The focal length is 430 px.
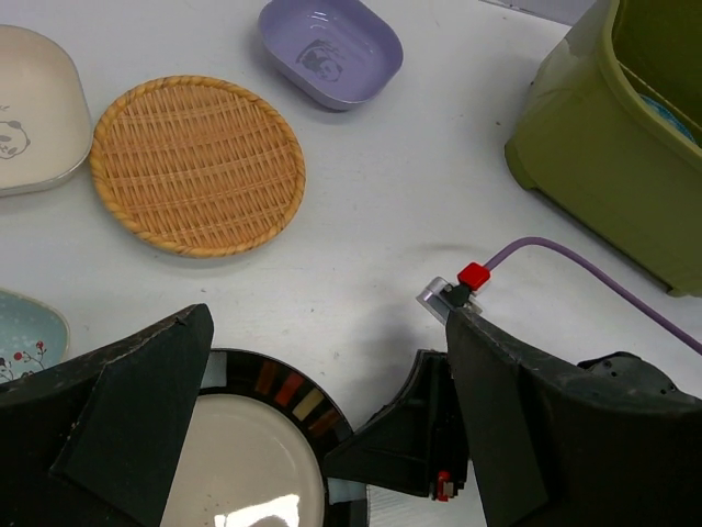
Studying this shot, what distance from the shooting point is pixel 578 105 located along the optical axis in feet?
1.376

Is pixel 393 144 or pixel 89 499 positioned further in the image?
pixel 393 144

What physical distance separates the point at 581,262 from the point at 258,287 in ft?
1.244

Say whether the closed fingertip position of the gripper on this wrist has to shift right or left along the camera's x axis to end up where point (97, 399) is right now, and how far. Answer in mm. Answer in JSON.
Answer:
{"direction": "left", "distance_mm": 42}

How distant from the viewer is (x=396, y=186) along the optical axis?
0.460 meters

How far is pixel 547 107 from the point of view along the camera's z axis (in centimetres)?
46.0

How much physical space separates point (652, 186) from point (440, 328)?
25.7 centimetres

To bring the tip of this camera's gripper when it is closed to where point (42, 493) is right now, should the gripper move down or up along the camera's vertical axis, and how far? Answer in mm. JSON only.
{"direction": "down", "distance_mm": 20}

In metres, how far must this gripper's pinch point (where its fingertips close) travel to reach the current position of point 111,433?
0.077

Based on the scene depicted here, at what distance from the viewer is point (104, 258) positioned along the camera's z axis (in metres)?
0.339

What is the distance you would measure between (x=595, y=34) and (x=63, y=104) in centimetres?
49.1

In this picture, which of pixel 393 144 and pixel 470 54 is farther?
pixel 470 54

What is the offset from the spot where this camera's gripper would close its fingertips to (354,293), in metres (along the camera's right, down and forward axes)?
(0.017, 0.007, 0.254)

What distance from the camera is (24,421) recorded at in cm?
6.4

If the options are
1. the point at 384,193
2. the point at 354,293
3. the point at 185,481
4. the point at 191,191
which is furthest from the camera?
the point at 384,193

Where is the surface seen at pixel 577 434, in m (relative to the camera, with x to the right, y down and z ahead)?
(0.036, 0.026, 0.066)

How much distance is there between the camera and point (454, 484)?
29.0cm

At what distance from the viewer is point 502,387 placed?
97mm

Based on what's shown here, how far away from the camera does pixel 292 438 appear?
0.331 meters

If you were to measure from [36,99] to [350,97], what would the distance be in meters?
0.293

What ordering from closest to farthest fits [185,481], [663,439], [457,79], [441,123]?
[663,439] → [185,481] → [441,123] → [457,79]

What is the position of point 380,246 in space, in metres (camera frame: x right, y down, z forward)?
(0.037, -0.021, 0.429)

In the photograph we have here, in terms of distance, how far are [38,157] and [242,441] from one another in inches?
11.01

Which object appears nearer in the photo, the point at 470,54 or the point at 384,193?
the point at 384,193

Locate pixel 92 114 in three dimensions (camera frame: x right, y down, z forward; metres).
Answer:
(-0.219, -0.134, 0.373)

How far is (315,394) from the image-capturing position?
0.327 metres

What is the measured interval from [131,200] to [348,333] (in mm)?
213
